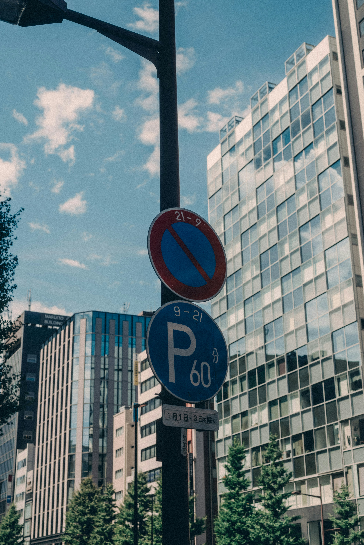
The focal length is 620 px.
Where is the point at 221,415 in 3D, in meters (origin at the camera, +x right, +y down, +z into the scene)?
(3.52, 12.85, 55.69)

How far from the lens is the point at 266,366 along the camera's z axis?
169 feet

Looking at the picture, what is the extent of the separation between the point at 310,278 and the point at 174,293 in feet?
144

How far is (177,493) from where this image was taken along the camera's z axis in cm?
400

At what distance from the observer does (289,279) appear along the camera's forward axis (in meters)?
49.9

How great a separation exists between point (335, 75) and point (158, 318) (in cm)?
4838

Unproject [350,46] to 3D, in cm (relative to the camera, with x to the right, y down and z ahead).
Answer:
(1290, -1734, 4747)

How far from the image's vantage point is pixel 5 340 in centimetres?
2306

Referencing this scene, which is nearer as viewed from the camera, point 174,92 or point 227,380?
point 174,92

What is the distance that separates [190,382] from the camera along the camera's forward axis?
404 cm

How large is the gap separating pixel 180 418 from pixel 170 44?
3.20 meters

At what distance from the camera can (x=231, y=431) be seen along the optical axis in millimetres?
54969

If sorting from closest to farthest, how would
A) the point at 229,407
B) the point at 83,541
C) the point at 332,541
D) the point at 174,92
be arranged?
the point at 174,92 → the point at 332,541 → the point at 229,407 → the point at 83,541

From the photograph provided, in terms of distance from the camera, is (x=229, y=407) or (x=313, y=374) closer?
(x=313, y=374)

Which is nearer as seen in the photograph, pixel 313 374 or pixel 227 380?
pixel 313 374

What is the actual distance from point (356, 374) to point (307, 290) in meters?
8.55

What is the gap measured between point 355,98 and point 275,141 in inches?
409

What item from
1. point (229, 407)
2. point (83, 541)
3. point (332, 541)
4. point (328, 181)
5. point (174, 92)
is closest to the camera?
point (174, 92)

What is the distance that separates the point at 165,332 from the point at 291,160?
1974 inches

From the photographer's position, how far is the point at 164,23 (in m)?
5.33

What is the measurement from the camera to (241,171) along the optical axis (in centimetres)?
6056

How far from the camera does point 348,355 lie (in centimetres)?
4228

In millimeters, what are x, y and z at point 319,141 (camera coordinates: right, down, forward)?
(10828, -10334, 49000)
